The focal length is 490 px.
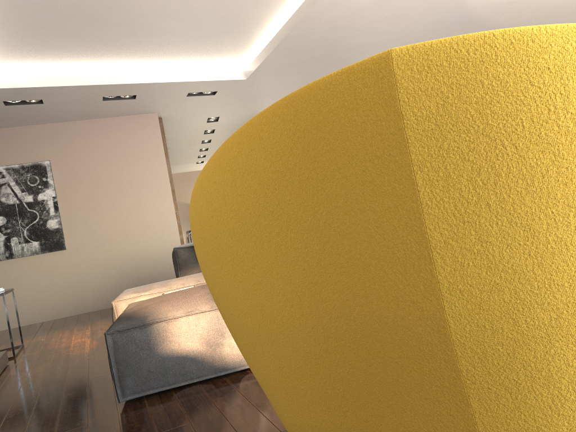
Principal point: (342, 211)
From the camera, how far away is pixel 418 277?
79 cm

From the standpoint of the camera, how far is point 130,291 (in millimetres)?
4008

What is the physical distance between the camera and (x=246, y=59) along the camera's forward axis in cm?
582

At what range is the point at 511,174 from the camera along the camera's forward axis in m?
0.71

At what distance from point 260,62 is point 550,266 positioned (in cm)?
518

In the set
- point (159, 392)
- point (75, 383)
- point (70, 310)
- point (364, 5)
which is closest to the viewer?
point (159, 392)

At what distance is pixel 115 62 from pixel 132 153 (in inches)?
69.5

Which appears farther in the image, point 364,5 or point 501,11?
point 501,11

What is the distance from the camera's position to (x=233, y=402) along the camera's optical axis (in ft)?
7.32

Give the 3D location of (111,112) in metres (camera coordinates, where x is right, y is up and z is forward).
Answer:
(-2.99, 1.27, 6.41)

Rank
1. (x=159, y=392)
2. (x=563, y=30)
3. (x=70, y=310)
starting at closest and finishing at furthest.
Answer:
1. (x=563, y=30)
2. (x=159, y=392)
3. (x=70, y=310)

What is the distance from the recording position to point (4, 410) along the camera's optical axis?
273cm

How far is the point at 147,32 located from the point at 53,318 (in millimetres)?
3957

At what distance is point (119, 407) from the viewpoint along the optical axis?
8.00ft

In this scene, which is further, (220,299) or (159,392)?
(159,392)

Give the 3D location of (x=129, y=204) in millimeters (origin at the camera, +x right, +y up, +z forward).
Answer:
(-2868, 89, 6653)

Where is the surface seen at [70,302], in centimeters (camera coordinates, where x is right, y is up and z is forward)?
(-352, -119, 639)

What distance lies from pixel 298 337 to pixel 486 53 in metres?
0.62

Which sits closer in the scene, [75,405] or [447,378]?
[447,378]

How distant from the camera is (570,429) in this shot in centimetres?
81

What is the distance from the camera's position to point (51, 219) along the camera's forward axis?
20.8 feet

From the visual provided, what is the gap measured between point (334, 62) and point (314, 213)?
17.7 ft

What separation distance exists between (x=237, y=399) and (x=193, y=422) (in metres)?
0.23
